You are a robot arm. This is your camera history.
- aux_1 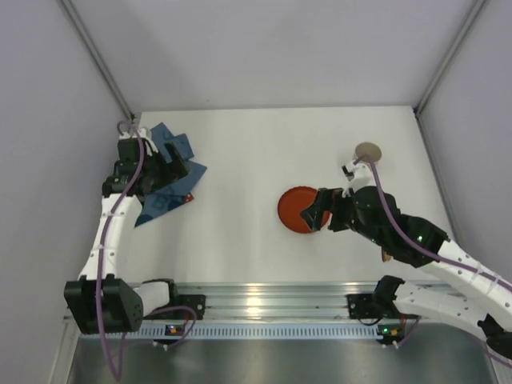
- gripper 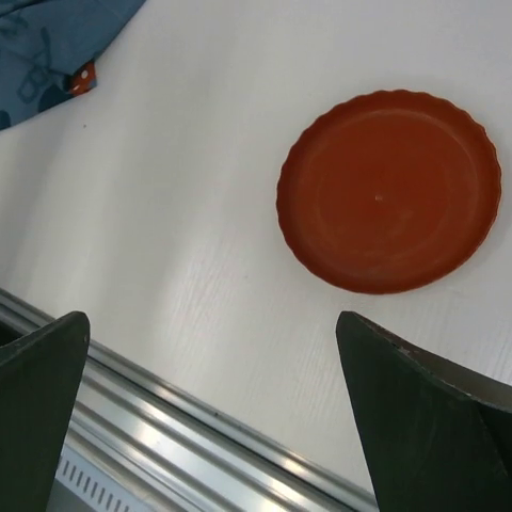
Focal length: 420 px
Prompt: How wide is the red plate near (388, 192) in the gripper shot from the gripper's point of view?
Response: 17.7 cm.

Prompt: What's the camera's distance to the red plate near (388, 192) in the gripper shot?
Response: 35.2 cm.

